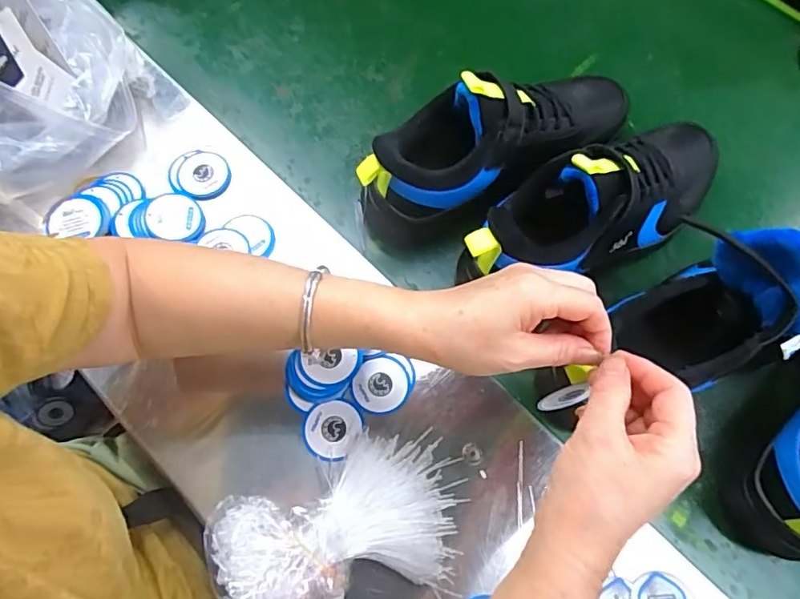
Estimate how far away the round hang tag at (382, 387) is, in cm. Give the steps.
Edge pixels: (351, 384), (414, 384)
Physical size across the view ≈ 5.2 cm
Apparent size = 414 − 351 = 63 px
Focal length ≈ 540 px
Distance = focal length × physical size ÷ apparent size = 540 × 5.2 ÷ 63 = 44.6 cm
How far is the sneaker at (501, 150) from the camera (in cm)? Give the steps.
Edge pixels: (366, 229), (618, 83)
Physical size across the view ≈ 27.0 cm
Apparent size = √((618 − 366)² + (229 − 83)²) = 291 px
Distance = focal length × physical size ÷ apparent size = 540 × 27.0 ÷ 291 = 50.1 cm
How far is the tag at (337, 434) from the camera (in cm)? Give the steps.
Edge pixels: (301, 430), (364, 430)
Physical size across the view ≈ 5.0 cm
Apparent size = 364 − 301 = 63 px
Distance = focal length × physical size ÷ apparent size = 540 × 5.0 ÷ 63 = 42.9 cm
